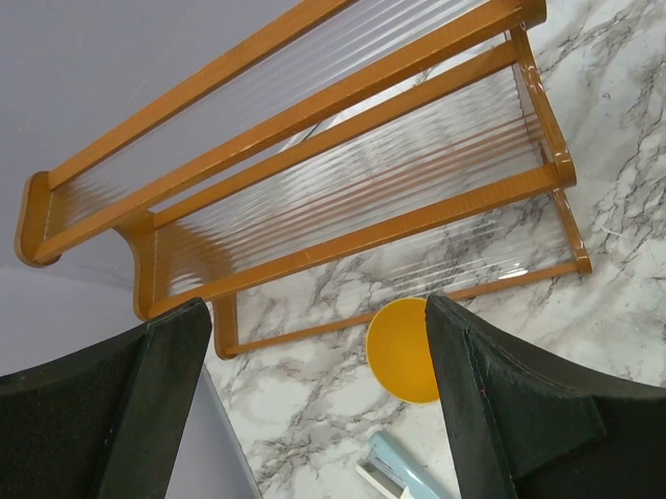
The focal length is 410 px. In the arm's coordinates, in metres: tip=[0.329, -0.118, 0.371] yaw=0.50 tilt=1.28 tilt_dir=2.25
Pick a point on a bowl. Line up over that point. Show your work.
Bowl: pixel (396, 343)
Where the gripper would land: (493, 369)
Error right in the image ≈ -0.061 m
Error up in the image ≈ 0.018 m
Image right, in the arm's axes = (cos(yaw), sin(yaw)) = (cos(0.50), sin(0.50)) = (0.878, 0.479)
Image up, in the arm's axes = (-sin(yaw), cos(yaw)) = (-0.479, 0.878)
Move = error right · image right + error up · image up = -0.061 · (0.878, 0.479) + 0.018 · (-0.479, 0.878) = (-0.062, -0.013) m
New position = tip + move = (0.329, -0.118) + (-0.062, -0.013) = (0.267, -0.131) m
Distance to move = √((-0.062)² + (-0.013)²) = 0.063 m
Lined up before moving (within 0.02 m)? 0.063 ≥ 0.02, so no
